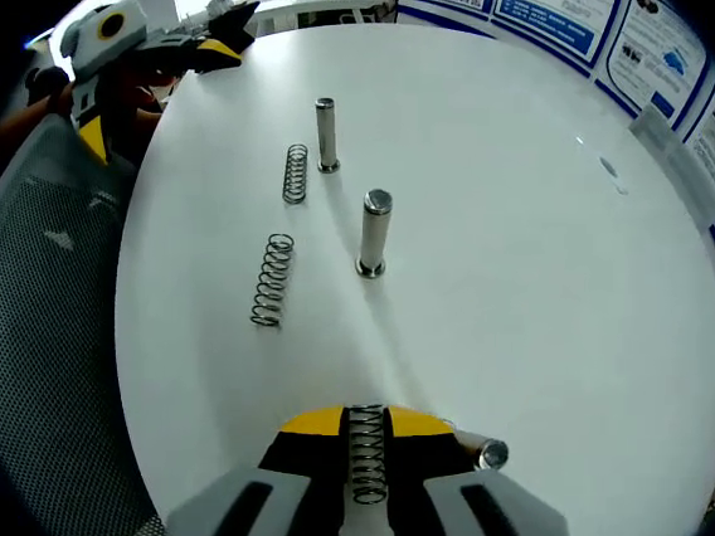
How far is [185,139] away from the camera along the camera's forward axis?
225mm

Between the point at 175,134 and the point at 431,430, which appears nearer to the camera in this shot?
the point at 431,430

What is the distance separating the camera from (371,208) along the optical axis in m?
0.100

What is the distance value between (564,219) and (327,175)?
0.205 m

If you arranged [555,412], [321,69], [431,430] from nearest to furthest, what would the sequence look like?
[431,430]
[555,412]
[321,69]

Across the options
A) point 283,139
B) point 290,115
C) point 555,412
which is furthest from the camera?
point 290,115

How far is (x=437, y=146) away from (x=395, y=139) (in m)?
0.037

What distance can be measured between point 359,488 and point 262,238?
15.5cm

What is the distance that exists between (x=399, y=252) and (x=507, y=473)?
149mm

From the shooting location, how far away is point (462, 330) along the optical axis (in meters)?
0.136

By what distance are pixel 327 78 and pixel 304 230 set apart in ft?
0.816

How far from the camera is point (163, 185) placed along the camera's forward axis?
0.191m

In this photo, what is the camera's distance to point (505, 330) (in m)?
0.136

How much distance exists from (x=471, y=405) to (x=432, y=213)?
0.405ft

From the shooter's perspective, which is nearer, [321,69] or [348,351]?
[348,351]

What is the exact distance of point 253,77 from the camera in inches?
11.67

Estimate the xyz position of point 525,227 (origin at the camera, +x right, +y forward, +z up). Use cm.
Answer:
(12.7, 17.1, 3.3)

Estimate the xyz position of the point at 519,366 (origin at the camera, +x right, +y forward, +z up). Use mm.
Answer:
(93, 125, -56)

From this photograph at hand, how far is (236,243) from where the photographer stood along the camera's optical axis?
160mm

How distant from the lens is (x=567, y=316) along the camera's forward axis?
0.139 metres

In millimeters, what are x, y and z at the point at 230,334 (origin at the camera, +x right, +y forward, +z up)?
(-71, 133, -36)

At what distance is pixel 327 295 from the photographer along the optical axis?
14.5 centimetres

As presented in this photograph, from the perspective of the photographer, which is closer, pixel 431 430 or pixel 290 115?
pixel 431 430
